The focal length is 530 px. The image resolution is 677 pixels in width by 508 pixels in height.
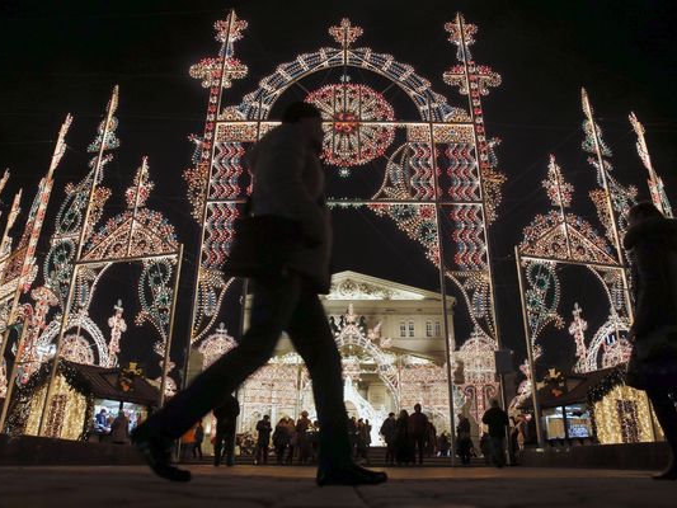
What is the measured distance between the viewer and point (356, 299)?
34235 mm

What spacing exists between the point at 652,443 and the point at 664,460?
1.26ft

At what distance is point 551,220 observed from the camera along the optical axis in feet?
34.7

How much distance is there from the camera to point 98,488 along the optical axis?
156 centimetres

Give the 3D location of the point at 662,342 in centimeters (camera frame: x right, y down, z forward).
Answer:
(177, 48, 284)

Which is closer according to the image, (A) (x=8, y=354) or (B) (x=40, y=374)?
(B) (x=40, y=374)

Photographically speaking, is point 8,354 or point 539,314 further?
point 8,354

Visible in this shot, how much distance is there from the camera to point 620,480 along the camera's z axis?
2468 millimetres

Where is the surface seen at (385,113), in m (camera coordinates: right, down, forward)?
(1.07, -3.18, 11.91)

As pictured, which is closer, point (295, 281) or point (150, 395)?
point (295, 281)

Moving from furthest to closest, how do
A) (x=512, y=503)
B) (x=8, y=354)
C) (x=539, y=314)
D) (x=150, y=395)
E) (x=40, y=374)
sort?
(x=8, y=354) → (x=150, y=395) → (x=40, y=374) → (x=539, y=314) → (x=512, y=503)

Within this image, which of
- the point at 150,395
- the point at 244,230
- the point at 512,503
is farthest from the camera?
the point at 150,395

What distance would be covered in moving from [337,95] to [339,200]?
9.07 ft

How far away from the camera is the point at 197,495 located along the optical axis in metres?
1.43

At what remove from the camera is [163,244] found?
10542 mm

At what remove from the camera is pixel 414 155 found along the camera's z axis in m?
11.5

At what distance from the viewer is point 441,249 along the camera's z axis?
10550 millimetres

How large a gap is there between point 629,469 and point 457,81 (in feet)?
28.5

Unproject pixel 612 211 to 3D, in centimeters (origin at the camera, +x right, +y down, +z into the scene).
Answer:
(562, -87, 1067)

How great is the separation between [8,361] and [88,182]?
19.9m

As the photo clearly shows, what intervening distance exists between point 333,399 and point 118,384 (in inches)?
662

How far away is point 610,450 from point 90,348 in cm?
1788

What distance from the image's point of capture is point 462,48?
12.1m
